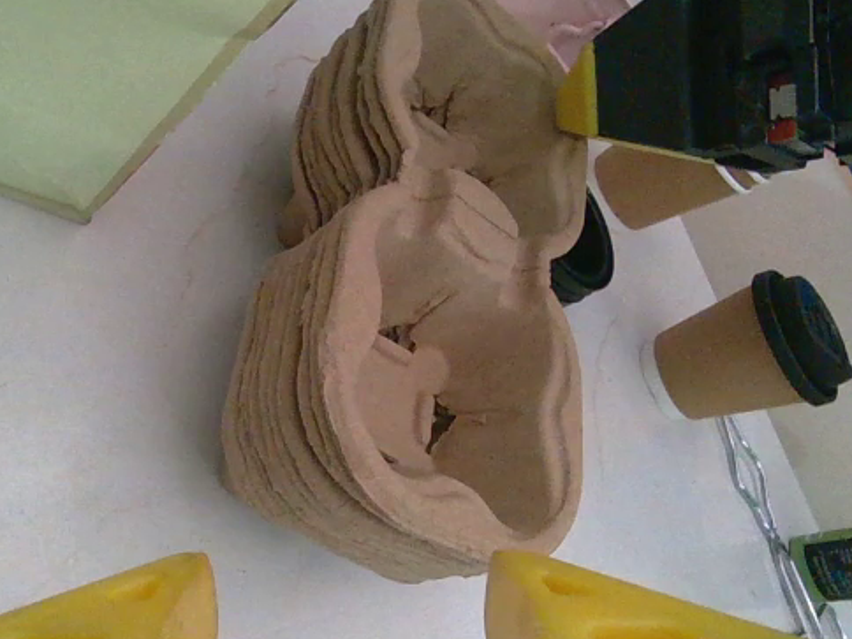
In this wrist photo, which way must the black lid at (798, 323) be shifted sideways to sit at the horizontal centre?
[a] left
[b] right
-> a
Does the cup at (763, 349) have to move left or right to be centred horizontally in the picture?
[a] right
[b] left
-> b
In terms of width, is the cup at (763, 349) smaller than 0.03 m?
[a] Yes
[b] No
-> b
